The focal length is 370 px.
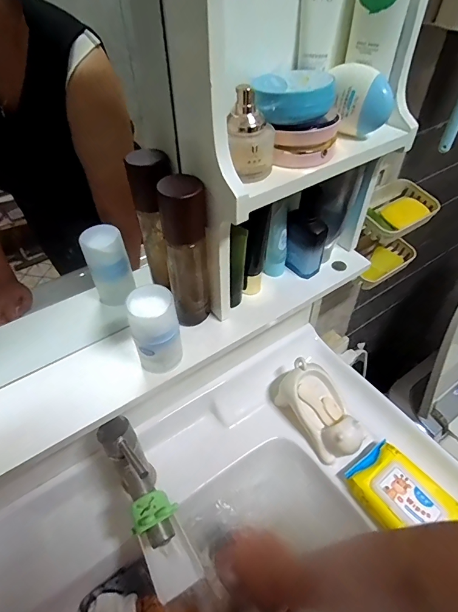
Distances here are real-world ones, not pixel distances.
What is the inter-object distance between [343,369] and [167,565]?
1.364ft

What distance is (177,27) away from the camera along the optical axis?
10.34 inches

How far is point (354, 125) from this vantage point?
366 millimetres

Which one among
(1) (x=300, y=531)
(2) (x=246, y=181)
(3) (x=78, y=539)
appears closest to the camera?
(2) (x=246, y=181)

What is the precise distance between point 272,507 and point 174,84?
24.17 inches

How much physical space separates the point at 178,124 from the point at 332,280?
29.7cm

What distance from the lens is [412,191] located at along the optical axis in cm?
58.2

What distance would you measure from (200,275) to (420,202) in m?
0.392

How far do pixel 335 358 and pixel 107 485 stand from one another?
443 mm

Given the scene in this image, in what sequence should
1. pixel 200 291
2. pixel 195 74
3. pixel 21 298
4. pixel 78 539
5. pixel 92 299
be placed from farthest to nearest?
1. pixel 21 298
2. pixel 78 539
3. pixel 92 299
4. pixel 200 291
5. pixel 195 74

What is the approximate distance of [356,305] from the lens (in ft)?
2.791

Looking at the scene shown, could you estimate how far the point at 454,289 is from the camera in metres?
1.309

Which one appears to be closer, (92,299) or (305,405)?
(92,299)

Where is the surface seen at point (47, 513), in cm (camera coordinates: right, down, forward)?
(-26.7, 30.3, 54.2)

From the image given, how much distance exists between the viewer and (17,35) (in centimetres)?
58.3

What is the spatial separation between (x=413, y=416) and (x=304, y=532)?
56.7 centimetres

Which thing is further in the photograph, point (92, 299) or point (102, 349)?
point (92, 299)

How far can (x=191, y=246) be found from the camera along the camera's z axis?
1.210 feet

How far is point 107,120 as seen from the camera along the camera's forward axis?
24.47 inches

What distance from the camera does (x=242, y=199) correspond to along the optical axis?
307mm

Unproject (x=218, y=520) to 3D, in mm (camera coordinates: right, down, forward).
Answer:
(-16, 351, 604)

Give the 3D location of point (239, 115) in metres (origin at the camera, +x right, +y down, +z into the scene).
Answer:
(0.009, -0.155, 0.300)

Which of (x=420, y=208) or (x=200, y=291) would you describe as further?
(x=420, y=208)
